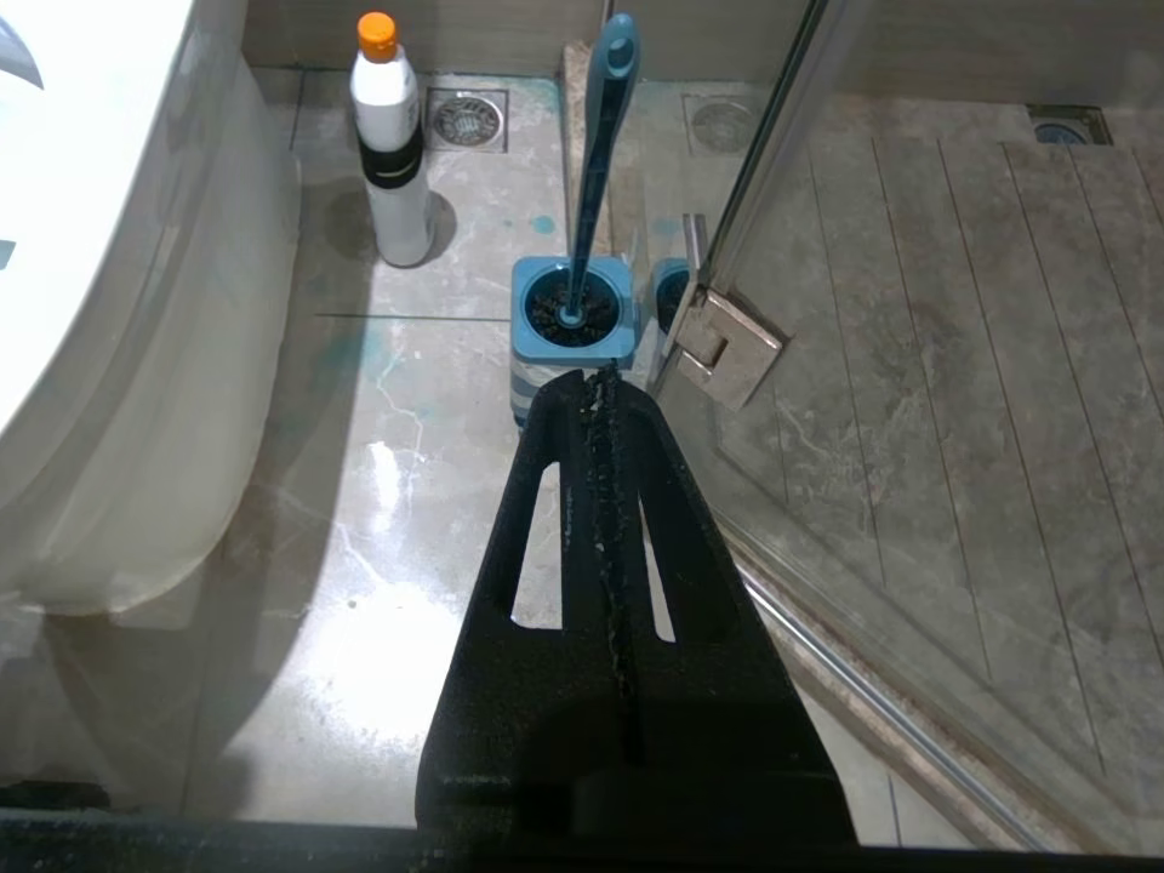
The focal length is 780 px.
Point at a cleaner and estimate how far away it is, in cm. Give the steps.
Location: (384, 89)
Opposite edges: (361, 143), (422, 134)
Span in the image = sqrt((422 - 361)**2 + (143 - 134)**2) = 62 px
Actual span ~ 5.4 cm
Distance from the camera = focal length * actual span / span in the image = 780 * 5.4 / 62 = 67.9 cm
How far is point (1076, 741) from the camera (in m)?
0.640
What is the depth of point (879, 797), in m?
0.630
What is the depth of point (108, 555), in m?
0.587
